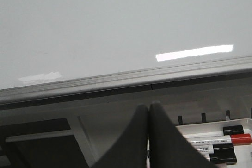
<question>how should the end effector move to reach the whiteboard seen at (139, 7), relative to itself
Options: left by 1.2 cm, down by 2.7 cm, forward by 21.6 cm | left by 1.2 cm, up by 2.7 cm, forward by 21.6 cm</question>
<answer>left by 1.2 cm, up by 2.7 cm, forward by 21.6 cm</answer>
